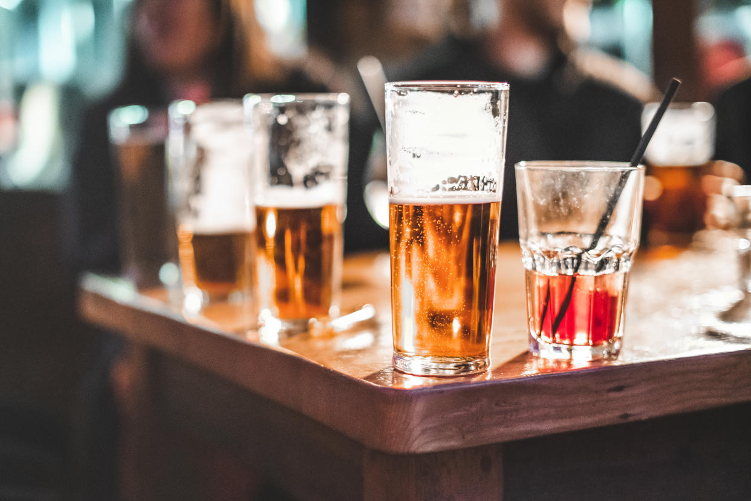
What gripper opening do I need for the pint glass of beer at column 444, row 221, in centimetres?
about 6.2 centimetres

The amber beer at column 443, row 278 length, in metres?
about 0.092 metres

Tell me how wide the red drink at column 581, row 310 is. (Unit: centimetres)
about 5.7 centimetres

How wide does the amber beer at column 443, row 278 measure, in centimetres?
about 5.8 centimetres

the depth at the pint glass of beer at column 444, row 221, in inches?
about 26.5 inches

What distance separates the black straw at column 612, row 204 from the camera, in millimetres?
about 724 millimetres

